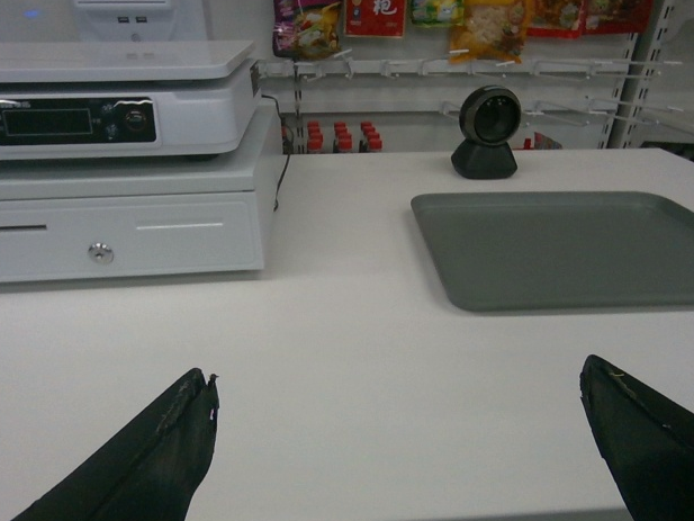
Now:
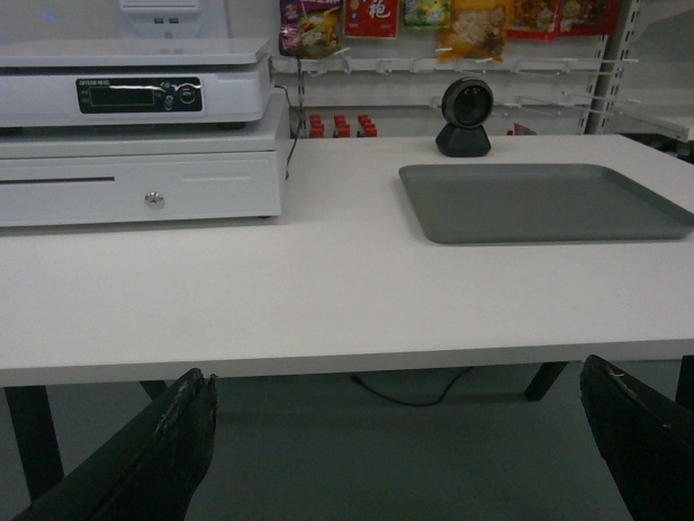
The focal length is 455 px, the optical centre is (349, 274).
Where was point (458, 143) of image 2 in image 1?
[478, 163]
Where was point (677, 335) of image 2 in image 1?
out of view
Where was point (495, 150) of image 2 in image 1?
[521, 170]
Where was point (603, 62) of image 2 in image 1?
[631, 63]
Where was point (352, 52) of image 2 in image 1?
[354, 53]
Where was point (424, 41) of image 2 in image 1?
[434, 40]
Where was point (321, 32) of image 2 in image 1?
[319, 30]
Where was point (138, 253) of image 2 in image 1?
[75, 327]
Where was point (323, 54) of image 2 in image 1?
[321, 55]
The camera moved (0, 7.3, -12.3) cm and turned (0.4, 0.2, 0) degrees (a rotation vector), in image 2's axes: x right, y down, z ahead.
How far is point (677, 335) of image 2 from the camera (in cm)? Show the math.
Same point in image 1: out of view, so can't triangulate
Depth by eye ≈ 38.5 cm
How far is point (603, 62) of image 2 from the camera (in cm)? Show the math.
Same point in image 1: (631, 63)
Lens distortion: small
Without the rotation = (631, 63) rotated by (-0.4, -0.2, 0) degrees = (628, 67)
Parallax in x = 628 − 603 = 25 px
Pixels from centre = 628 − 349 = 279 px
Depth = (focal length × move right − pixels from centre × move ahead) ÷ parallax = (455 × 0 − 279 × (-12.3)) ÷ 25 = (0 − (-3431.7)) ÷ 25 = 3431.7 ÷ 25 = 137.3 cm
